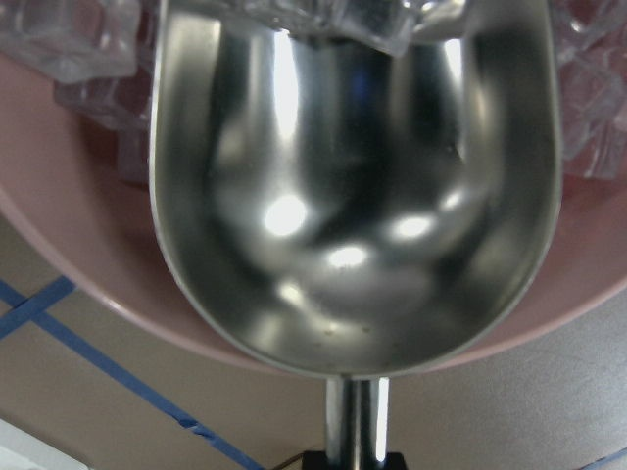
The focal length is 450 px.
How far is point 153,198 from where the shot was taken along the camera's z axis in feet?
0.34

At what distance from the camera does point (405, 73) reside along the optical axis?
0.10m

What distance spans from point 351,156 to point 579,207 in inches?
4.00

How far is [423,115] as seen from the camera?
0.343 ft

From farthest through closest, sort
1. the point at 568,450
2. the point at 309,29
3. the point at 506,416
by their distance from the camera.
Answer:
the point at 568,450 > the point at 506,416 > the point at 309,29

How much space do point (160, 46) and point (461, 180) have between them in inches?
2.90

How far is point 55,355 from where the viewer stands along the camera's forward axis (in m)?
0.25

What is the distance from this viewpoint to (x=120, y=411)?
279 millimetres

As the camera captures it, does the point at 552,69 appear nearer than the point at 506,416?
Yes

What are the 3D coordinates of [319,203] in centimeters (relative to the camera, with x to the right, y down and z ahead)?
(0.1, -0.7, 10.8)

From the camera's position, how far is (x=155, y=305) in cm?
13.6

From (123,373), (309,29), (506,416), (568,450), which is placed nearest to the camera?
(309,29)

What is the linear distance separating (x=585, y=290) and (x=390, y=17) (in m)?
0.11

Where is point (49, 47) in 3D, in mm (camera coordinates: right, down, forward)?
(-65, -46, 111)

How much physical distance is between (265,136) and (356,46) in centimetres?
2.9

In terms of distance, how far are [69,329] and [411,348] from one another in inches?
8.18

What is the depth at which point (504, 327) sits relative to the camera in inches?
6.03

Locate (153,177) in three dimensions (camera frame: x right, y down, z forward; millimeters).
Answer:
(-36, -13, 102)

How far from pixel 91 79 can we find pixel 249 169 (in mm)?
54

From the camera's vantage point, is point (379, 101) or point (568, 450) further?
point (568, 450)

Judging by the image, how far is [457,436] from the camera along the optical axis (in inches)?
13.33

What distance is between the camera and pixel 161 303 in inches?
5.44

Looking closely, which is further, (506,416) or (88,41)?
(506,416)
